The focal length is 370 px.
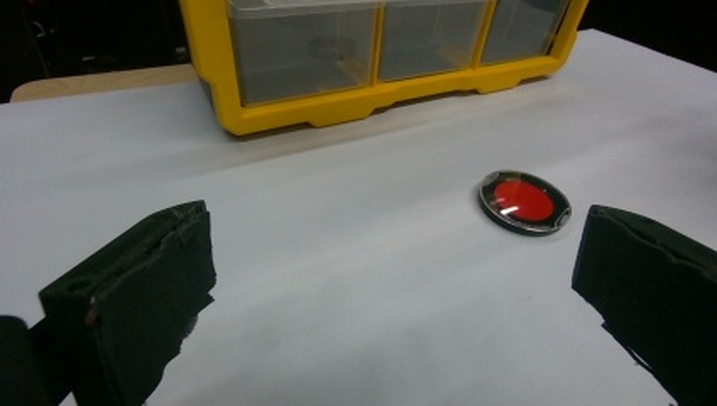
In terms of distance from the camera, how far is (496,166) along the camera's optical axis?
29.5 centimetres

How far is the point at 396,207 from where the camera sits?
0.823 ft

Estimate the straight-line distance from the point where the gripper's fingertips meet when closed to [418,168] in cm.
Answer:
18.0

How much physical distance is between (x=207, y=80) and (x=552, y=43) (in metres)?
0.376

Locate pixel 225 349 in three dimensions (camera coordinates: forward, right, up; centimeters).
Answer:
(17.0, -6.2, -6.8)

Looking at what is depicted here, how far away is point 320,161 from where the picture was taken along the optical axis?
0.927 feet

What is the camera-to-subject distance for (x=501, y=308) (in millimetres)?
197

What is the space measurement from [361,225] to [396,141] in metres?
0.106

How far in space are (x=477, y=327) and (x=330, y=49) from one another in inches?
8.87

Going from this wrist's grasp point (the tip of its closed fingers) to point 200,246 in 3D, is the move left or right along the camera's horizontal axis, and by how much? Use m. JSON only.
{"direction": "left", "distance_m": 0.044}

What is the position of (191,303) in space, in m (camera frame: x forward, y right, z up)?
(0.075, -0.034, -0.021)

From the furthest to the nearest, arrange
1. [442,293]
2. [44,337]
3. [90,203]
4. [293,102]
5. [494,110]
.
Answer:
1. [494,110]
2. [293,102]
3. [90,203]
4. [442,293]
5. [44,337]

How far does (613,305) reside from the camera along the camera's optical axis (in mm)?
78

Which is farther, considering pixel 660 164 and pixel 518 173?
pixel 660 164

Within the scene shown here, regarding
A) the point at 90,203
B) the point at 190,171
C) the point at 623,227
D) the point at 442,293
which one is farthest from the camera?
the point at 190,171

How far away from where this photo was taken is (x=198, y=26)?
0.226m

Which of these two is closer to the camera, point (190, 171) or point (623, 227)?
point (623, 227)

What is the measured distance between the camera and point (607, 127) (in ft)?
1.177

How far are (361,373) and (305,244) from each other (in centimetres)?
8.2

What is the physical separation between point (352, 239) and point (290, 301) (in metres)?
0.056

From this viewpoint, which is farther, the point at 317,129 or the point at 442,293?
the point at 317,129

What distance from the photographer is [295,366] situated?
166 mm

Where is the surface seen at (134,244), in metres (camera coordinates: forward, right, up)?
(0.066, -0.040, -0.007)

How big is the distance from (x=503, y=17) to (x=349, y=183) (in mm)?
240

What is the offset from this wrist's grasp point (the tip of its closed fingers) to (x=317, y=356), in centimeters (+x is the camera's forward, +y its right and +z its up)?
(5.9, -2.9, -6.9)

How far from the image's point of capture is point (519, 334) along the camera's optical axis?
7.34 inches

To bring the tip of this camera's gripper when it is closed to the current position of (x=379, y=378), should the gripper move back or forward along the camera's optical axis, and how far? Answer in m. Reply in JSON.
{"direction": "forward", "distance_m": 0.054}
